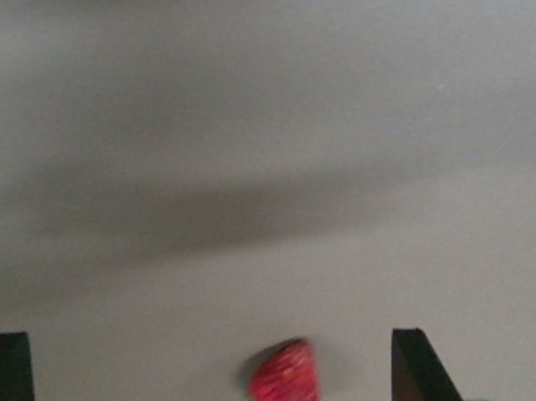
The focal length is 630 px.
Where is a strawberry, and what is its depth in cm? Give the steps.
Location: (285, 388)
Endpoints: (249, 386), (317, 386)
Apparent size = 317 - 249 = 68 px
Physical size ≈ 3.1 cm
Distance from the camera = focal length * physical size / apparent size = 630 * 3.1 / 68 = 28.7 cm
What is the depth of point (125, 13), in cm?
23.5
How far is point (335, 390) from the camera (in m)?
0.297
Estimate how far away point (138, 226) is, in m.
0.265
